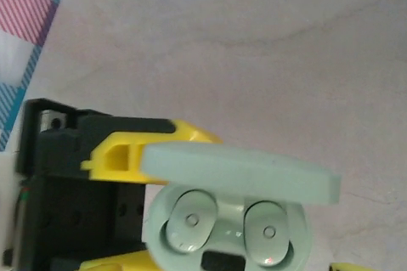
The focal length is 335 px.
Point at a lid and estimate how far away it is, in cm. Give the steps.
Pixel: (240, 173)
Opposite edges: (142, 156), (340, 188)
Size in pixels = sqrt((340 - 142)^2 + (188 - 156)^2) = 201 px
Physical size: about 5.3 cm
Distance from the camera = focal length * physical size / size in pixels = 335 * 5.3 / 201 = 8.8 cm
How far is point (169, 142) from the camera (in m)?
0.10
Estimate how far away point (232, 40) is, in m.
0.37
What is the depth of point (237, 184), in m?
0.08
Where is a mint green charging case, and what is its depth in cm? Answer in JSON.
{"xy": [228, 247], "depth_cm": 11.5}
